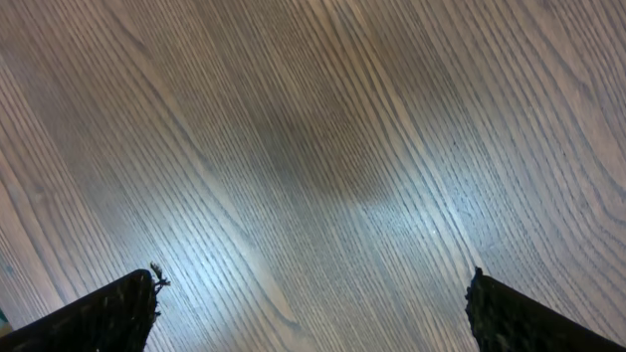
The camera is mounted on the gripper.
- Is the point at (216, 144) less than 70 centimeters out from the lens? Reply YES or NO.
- YES.
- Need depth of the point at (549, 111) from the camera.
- I'd estimate 23.9 centimeters.
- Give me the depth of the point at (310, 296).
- Approximately 28.0 centimeters.
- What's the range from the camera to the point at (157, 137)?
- 27.9 centimeters.
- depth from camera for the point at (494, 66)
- Depth: 24.0 centimeters.
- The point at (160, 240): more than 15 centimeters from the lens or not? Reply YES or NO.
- YES.
